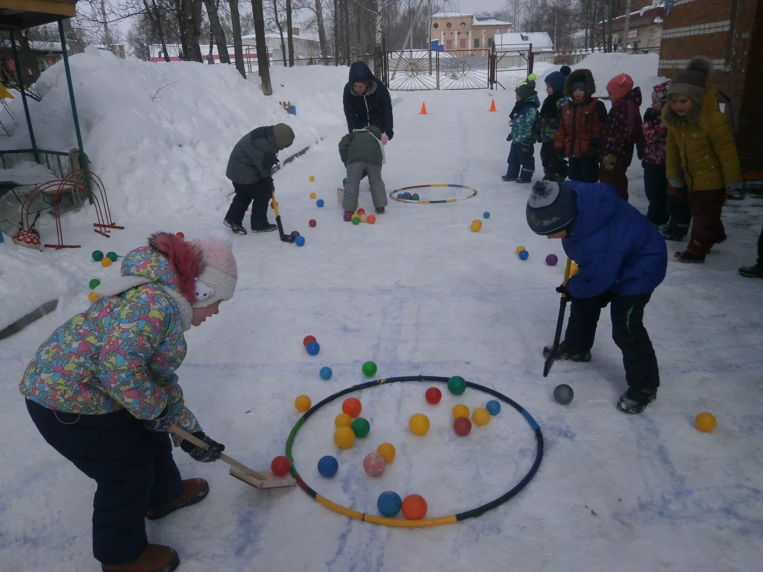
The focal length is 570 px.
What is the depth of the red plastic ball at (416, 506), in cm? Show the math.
Opposite edges: (401, 506), (427, 506)
Physical size ≈ 12.5 cm
Apparent size = 427 − 401 = 26 px
Distance from the camera = focal length × physical size ÷ apparent size = 570 × 12.5 ÷ 26 = 274.0 cm
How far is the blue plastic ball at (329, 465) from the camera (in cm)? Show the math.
Opposite edges: (327, 455), (327, 478)
Physical size ≈ 12.3 cm
Apparent size = 478 − 455 = 23 px
Distance from the camera = focal length × physical size ÷ apparent size = 570 × 12.3 ÷ 23 = 304.8 cm
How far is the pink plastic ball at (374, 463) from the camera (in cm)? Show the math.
Opposite edges: (374, 451), (374, 477)
Physical size ≈ 13.4 cm
Apparent size = 477 − 451 = 26 px
Distance from the camera = focal length × physical size ÷ apparent size = 570 × 13.4 ÷ 26 = 293.8 cm
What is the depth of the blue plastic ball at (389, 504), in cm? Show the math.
Opposite edges: (389, 490), (389, 517)
Physical size ≈ 13.1 cm
Apparent size = 517 − 490 = 27 px
Distance from the camera = focal length × physical size ÷ apparent size = 570 × 13.1 ÷ 27 = 276.6 cm
